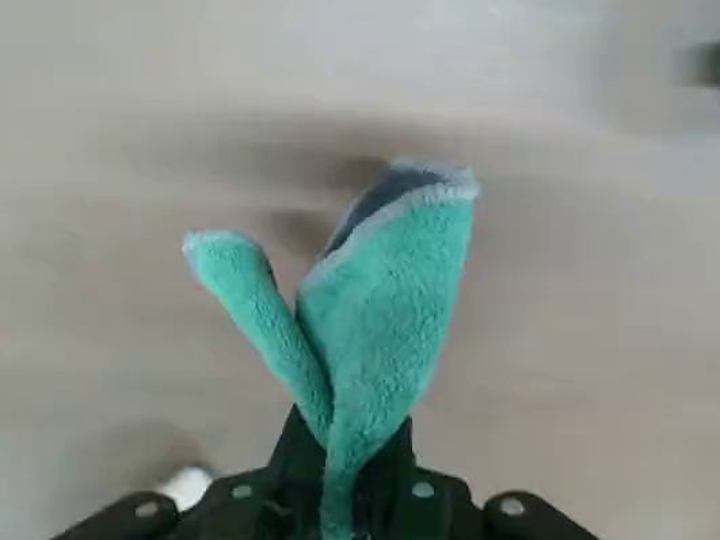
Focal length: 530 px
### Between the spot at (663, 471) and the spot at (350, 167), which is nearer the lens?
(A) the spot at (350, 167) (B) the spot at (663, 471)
(A)

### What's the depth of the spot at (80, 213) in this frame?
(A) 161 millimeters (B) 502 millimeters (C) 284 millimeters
(C)

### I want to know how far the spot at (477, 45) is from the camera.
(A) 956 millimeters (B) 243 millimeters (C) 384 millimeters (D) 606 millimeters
(B)

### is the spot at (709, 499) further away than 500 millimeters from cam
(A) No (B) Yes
(A)

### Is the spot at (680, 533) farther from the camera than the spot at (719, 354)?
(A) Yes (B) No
(A)

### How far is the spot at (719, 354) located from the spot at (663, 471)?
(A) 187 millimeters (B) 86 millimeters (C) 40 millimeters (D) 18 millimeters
(B)

